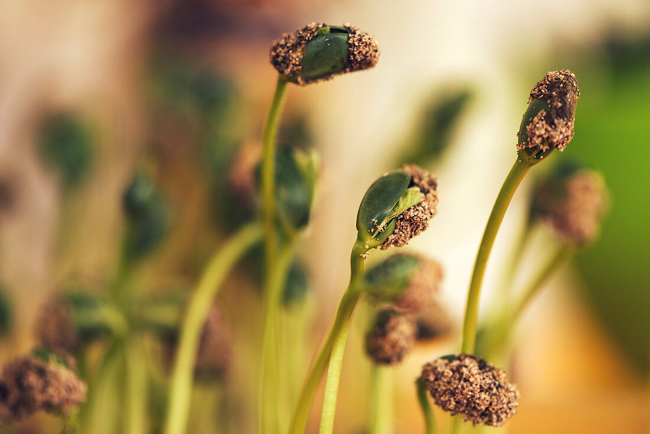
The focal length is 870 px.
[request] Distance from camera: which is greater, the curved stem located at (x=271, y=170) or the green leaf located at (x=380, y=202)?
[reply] The curved stem.
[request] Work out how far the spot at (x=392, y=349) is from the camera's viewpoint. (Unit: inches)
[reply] 4.7 in.
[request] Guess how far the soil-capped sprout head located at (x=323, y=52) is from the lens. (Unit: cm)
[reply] 10.6 cm.
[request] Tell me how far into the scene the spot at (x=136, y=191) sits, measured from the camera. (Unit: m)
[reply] 0.144 m.
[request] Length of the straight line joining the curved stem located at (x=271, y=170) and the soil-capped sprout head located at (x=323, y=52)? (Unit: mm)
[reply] 24 mm.
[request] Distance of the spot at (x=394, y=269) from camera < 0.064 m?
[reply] No.
